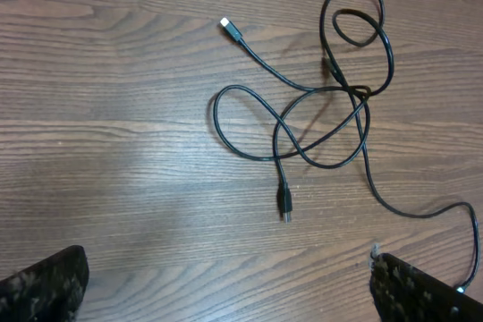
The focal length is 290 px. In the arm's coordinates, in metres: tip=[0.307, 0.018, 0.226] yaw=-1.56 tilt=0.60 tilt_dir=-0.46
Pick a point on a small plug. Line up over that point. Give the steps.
Small plug: at (283, 196)
Going straight down, the gripper lands at: (168, 204)
Offset right in the picture ≈ 0.137 m
Offset up in the picture ≈ 0.009 m
Picture right, in the arm's axes = (cos(yaw), sin(yaw)) = (cos(-1.56), sin(-1.56)) = (0.011, -1.000)
Picture up, in the arm's axes = (-sin(yaw), cos(yaw)) = (1.000, 0.011)
Move = offset right × picture right + offset up × picture up = 0.137 × (0.011, -1.000) + 0.009 × (1.000, 0.011) = (0.011, -0.137) m
Goal = tip + move = (0.307, 0.018) + (0.011, -0.137) = (0.318, -0.119) m
Length of the move = √(0.011² + (-0.137)²) = 0.137 m
Lined up before moving (within 0.02 m)? 0.137 ≥ 0.02, so no
